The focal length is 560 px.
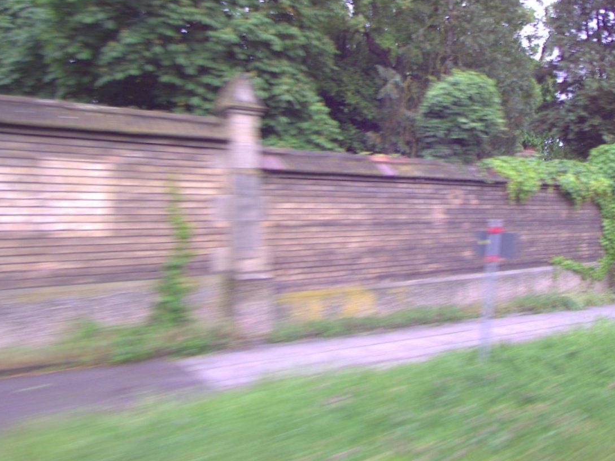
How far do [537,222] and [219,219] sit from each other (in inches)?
247

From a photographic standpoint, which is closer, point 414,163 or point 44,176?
point 44,176

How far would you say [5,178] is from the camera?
596 cm

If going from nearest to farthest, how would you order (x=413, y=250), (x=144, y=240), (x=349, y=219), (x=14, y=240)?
1. (x=14, y=240)
2. (x=144, y=240)
3. (x=349, y=219)
4. (x=413, y=250)

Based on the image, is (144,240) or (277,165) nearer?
(144,240)

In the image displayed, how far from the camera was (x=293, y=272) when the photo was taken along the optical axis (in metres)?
7.56

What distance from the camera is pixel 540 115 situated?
48.7 feet

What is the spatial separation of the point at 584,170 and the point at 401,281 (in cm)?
523

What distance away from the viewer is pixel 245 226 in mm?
6970

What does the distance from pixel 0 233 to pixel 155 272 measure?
1.52m

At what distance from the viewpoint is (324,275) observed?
7.81 meters

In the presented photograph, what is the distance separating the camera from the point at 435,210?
8.86 m

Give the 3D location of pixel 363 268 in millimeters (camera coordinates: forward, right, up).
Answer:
(8130, 830, -535)

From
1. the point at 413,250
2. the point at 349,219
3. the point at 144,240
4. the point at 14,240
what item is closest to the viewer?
the point at 14,240

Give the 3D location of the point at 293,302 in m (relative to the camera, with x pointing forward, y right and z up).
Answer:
(7.51, -0.16, -0.92)

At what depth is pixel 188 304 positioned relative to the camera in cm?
679

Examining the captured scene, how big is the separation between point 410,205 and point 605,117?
7.33m

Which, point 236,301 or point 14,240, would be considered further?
point 236,301

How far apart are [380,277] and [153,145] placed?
3.65m

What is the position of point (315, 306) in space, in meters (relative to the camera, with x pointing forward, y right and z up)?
(7.69, 0.12, -1.00)

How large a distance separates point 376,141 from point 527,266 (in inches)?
489

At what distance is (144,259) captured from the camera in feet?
21.6

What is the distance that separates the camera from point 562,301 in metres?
9.76
